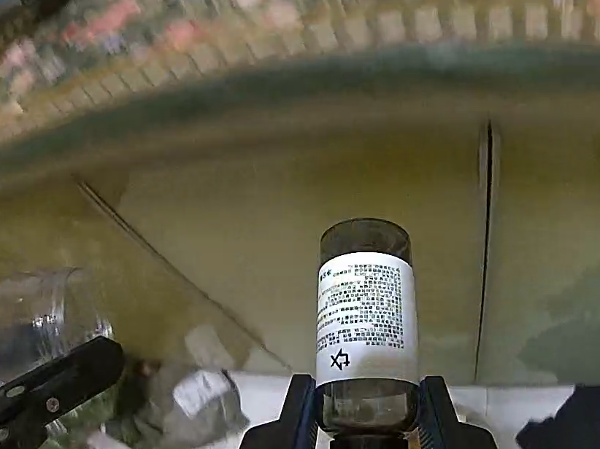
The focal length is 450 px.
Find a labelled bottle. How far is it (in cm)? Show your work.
Position in the image: (368, 336)
Edge pixels: (316, 362), (417, 362)
Size in pixels = 417 - 316 = 101 px
Physical size ≈ 2.7 cm
Depth = focal length * physical size / size in pixels = 450 * 2.7 / 101 = 12.0 cm
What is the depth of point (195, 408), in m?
0.922
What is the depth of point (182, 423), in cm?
91.4
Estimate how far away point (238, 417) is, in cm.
92.6
